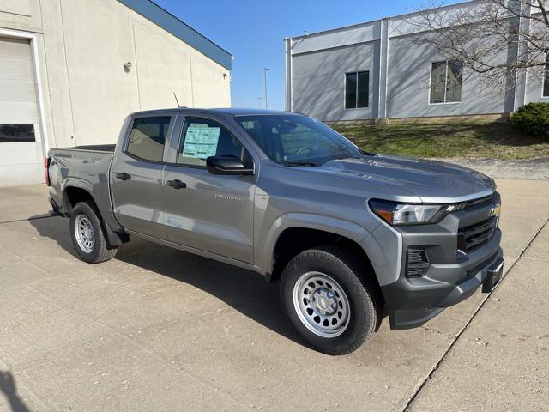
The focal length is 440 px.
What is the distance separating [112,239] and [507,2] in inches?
771

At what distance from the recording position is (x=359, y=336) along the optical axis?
3.13 metres

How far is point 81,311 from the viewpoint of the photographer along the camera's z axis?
13.7 feet

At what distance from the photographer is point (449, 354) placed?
333 cm

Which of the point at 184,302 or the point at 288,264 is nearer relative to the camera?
the point at 288,264

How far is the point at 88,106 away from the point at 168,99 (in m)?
3.56

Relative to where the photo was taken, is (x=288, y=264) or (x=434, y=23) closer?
(x=288, y=264)

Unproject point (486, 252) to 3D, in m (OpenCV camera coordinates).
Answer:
(1.57, 0.35, 3.27)

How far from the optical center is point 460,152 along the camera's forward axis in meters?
16.8

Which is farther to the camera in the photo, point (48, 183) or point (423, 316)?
point (48, 183)

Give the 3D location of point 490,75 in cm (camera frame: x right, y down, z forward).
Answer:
(901, -546, 1842)

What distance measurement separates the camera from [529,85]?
19.3 meters

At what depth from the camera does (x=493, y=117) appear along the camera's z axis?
20.5 meters

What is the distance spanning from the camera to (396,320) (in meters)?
2.99

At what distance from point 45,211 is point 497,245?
8.86m

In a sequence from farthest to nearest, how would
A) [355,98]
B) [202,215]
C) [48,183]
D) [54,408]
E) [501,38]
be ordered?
1. [355,98]
2. [501,38]
3. [48,183]
4. [202,215]
5. [54,408]

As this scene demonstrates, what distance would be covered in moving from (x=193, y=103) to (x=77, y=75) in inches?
210

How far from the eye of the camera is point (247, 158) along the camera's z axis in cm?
371

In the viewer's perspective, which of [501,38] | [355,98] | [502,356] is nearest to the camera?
[502,356]

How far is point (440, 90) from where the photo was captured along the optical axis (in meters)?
21.9

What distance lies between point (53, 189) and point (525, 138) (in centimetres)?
1735

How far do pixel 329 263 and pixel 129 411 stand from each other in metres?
1.62

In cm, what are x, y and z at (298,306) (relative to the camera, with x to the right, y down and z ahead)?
(19, 79, 346)
